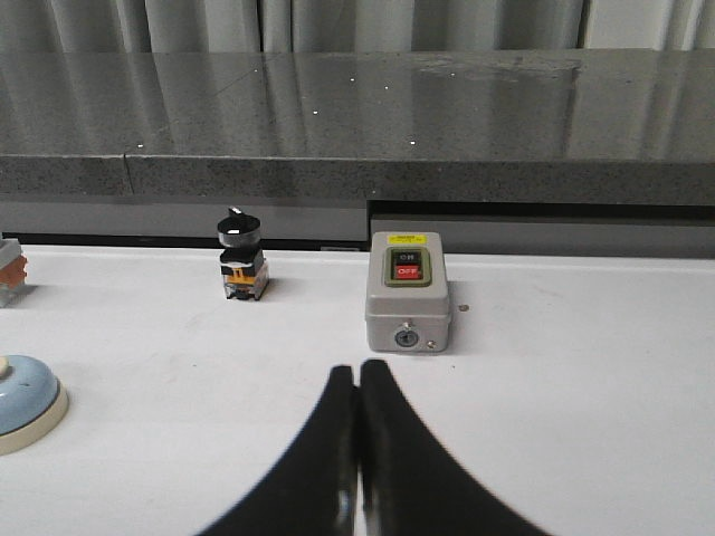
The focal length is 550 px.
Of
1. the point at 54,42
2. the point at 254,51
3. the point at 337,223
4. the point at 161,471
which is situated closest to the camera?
the point at 161,471

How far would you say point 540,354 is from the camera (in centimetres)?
39.4

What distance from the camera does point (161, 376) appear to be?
0.38 m

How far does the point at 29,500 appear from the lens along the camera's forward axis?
296 mm

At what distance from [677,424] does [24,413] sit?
38.7 centimetres

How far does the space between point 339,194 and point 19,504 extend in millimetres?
322

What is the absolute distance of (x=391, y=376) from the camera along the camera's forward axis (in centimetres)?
10.3

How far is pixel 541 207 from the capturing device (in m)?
0.51

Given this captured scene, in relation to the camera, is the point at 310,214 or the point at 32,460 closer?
the point at 32,460

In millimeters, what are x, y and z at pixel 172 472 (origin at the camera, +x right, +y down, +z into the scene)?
(-102, 123, 312)

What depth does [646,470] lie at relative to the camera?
304mm

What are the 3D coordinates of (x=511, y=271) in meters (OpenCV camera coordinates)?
(0.141, 0.015, 0.494)

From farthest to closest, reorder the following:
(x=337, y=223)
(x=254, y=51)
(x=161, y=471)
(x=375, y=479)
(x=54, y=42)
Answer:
(x=54, y=42)
(x=254, y=51)
(x=337, y=223)
(x=161, y=471)
(x=375, y=479)

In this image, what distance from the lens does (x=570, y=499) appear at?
0.949 ft

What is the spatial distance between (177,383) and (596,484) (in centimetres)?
26.5

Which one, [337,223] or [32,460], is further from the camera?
[337,223]

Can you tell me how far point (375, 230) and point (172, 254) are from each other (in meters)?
0.20

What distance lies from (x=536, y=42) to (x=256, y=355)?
2.859 feet

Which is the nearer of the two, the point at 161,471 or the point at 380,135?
the point at 161,471

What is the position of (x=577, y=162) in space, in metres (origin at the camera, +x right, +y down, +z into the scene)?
(0.187, -0.078, 0.465)

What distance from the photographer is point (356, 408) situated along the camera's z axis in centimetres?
9.2

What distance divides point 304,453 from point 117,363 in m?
0.36

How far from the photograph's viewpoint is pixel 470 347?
402 mm
